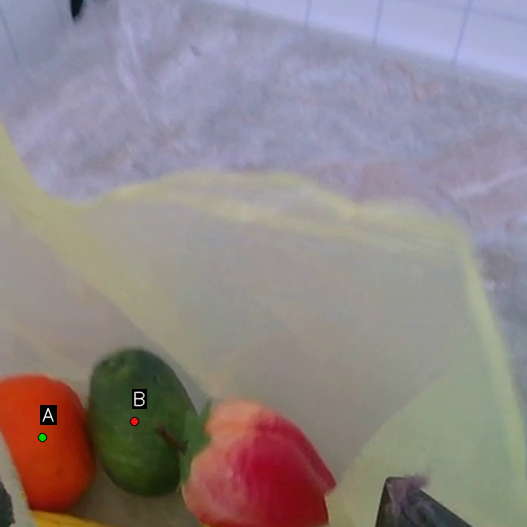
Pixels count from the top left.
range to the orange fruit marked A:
11 inches.
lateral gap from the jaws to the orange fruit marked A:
3 inches to the left.
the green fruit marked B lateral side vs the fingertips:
Left.
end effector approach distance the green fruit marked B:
6 inches.
